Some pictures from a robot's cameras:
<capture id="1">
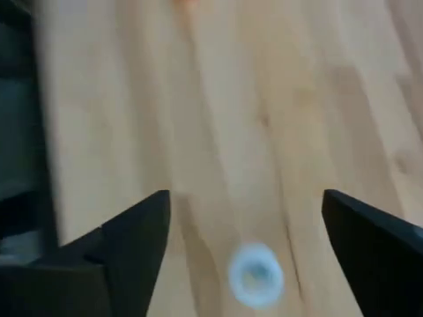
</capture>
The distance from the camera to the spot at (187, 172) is 10 in.
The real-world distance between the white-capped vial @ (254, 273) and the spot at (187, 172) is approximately 4 in.
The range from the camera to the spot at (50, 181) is 10 in.
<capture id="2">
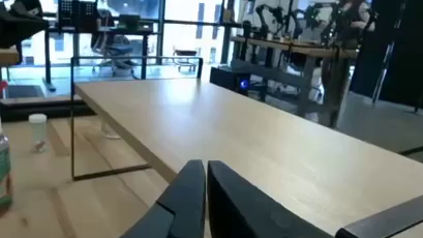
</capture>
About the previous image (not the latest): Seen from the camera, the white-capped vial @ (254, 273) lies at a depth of 9 in.
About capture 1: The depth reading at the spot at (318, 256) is 9 in.
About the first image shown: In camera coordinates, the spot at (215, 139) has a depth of 10 in.
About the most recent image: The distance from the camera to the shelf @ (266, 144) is 11 in.
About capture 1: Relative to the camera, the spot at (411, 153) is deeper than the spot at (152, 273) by 5 in.
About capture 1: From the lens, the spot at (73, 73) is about 10 in away.
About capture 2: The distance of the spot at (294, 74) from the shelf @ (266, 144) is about 132 in.
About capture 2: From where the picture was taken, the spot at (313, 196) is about 8 in away.
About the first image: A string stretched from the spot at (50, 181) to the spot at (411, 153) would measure 12 in.
